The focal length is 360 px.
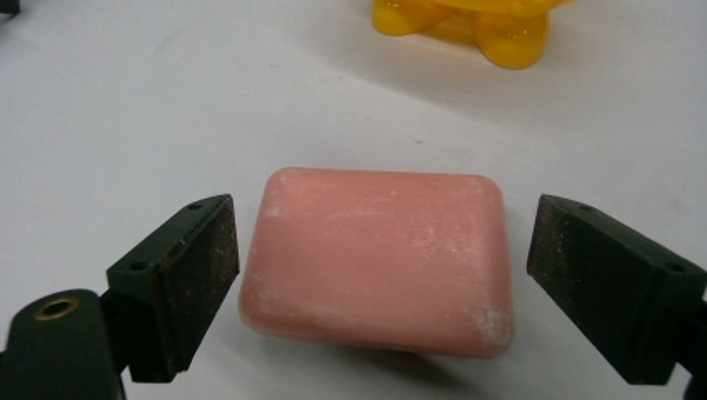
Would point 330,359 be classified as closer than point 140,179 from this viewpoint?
Yes

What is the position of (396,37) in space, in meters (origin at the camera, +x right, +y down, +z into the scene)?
(0.022, -0.084, 0.187)

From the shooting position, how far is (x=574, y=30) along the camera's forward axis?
0.178m

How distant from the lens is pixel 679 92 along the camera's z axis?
154mm

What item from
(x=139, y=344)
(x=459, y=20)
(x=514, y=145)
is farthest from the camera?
(x=459, y=20)

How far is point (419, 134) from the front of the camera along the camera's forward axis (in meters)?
0.157

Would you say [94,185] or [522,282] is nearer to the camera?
[522,282]

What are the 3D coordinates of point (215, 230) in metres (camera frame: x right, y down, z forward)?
(-0.032, 0.007, 0.085)

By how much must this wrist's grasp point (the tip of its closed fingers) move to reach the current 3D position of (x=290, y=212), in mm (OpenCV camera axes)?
(-28, -3, 1)

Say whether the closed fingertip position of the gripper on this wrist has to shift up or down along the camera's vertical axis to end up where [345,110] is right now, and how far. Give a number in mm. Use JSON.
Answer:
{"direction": "up", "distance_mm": 47}

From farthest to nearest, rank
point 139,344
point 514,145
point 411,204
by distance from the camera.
point 514,145, point 411,204, point 139,344

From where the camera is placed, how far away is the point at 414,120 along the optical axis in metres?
0.160

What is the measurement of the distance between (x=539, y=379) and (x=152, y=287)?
109 millimetres

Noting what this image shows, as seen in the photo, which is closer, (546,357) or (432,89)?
(546,357)

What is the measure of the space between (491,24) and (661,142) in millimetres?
86

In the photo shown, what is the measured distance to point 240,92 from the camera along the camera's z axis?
0.179m

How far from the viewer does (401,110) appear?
0.537ft

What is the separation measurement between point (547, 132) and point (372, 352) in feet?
0.371

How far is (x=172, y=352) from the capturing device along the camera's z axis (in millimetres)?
68

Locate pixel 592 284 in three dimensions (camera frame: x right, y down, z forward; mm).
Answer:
(50, 18, 76)

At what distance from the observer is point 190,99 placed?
0.180 metres

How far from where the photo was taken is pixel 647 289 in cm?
6.4

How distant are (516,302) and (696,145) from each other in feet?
0.329

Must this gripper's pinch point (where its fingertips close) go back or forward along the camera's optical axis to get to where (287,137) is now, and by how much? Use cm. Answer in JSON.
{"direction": "forward", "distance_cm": 5.0}

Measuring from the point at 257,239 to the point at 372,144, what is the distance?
7.9 centimetres

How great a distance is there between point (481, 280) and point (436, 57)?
4.80 inches

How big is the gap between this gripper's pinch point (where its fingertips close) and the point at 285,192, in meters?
0.032
